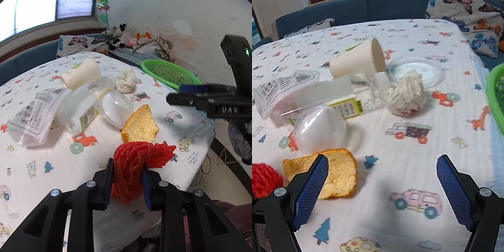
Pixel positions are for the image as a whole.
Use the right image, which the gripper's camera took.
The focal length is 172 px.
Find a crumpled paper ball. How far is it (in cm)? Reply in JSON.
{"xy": [406, 96], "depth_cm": 20.4}
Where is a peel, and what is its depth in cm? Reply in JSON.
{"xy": [336, 171], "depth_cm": 17.0}
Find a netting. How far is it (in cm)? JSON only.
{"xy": [259, 178], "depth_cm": 13.0}
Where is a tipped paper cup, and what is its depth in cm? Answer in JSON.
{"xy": [356, 60], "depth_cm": 26.2}
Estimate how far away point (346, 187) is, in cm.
16.4
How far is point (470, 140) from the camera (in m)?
0.190
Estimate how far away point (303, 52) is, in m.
0.483
